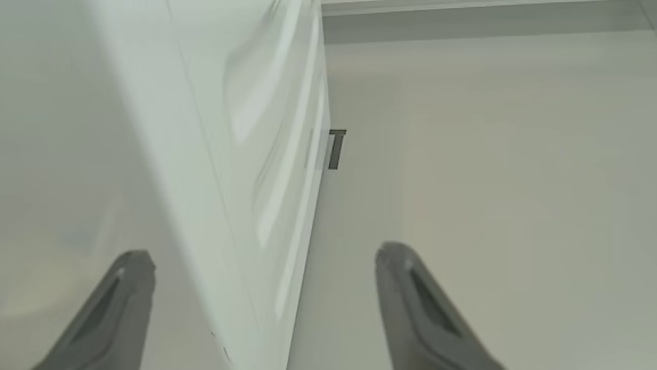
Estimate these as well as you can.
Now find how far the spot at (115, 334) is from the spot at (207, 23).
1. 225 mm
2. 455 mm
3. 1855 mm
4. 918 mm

1

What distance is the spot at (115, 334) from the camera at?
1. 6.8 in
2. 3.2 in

2

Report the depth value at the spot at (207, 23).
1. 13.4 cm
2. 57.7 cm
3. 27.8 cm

3

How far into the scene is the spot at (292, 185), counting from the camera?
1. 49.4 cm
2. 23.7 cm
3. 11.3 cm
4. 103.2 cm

1

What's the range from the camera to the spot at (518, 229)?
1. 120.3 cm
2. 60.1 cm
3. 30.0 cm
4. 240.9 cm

2

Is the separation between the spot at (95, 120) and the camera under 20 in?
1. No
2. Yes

2

